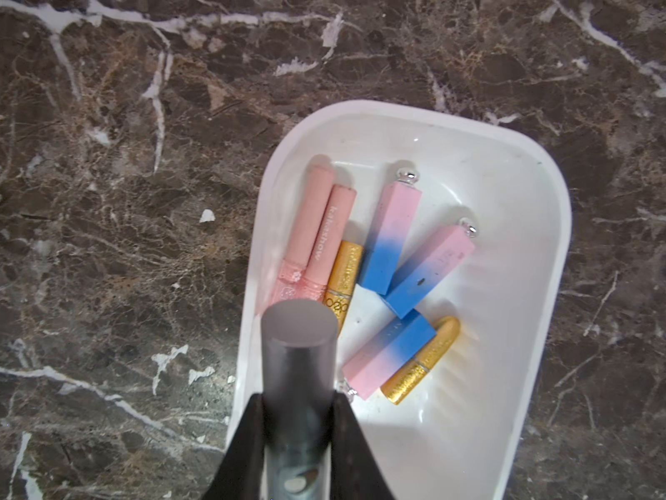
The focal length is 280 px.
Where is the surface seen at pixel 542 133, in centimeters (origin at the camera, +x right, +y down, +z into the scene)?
(15.3, -8.1, 22.9)

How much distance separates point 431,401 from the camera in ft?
0.77

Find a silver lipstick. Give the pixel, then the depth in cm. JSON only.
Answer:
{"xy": [299, 346], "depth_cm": 7.1}

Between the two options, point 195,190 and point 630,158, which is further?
point 630,158

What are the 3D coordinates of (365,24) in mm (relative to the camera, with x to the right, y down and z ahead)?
(20, -141, 191)

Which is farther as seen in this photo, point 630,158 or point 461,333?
point 630,158

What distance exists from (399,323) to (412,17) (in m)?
0.20

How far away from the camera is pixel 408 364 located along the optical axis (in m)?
0.21

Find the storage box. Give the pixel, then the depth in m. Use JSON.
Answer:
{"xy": [482, 389], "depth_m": 0.197}

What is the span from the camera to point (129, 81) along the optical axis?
6.47 inches

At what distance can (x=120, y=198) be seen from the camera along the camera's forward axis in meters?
0.17

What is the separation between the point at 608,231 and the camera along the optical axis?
0.25 meters

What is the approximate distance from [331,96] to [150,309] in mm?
189

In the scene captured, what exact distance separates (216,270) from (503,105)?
0.771 ft

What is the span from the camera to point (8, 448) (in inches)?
6.94

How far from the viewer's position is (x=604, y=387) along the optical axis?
275 mm

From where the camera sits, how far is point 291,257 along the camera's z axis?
0.604ft

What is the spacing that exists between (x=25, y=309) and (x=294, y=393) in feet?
0.73
